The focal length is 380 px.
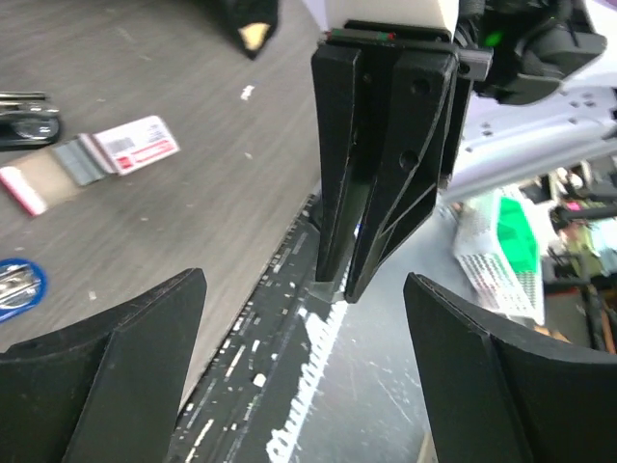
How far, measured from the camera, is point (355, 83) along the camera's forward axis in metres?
0.168

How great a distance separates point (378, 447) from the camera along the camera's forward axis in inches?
18.69

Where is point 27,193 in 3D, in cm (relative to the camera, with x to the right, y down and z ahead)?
(-19.9, -2.8, 26.4)

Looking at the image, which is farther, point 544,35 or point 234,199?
point 234,199

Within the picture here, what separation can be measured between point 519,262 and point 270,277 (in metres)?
0.747

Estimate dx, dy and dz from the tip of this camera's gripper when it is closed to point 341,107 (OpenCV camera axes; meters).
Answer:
(0.018, -0.075, 0.026)

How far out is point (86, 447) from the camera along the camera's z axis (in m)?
0.074

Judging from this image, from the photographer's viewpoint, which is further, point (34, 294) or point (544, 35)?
point (34, 294)

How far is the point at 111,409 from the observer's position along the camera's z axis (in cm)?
7.8

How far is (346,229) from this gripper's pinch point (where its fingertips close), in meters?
0.064

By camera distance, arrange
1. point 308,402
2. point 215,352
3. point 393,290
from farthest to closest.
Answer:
point 393,290 → point 308,402 → point 215,352

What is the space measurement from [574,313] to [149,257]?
4.575 metres

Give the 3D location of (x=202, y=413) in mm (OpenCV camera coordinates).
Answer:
(-91, 156, 324)

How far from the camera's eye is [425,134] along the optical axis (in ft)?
0.537

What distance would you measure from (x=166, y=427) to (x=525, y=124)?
28.02 inches

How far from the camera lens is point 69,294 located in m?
0.276

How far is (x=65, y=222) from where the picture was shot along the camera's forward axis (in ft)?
0.939

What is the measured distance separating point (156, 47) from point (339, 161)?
1.031 feet

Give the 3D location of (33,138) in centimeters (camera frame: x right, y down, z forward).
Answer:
(-20.4, -7.0, 27.7)

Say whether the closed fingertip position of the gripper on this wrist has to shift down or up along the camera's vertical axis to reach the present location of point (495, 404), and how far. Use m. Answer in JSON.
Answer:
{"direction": "down", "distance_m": 0.019}

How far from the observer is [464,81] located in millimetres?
175

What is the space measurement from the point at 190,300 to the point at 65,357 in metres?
0.067

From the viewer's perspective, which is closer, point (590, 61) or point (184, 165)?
point (590, 61)

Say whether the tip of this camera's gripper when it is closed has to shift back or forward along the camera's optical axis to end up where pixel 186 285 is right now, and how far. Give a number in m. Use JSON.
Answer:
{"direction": "back", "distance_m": 0.023}

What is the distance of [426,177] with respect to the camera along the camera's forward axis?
7.95 inches

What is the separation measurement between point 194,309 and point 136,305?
0.118ft

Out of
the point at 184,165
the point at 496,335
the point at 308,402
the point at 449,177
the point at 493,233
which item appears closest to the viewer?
the point at 496,335
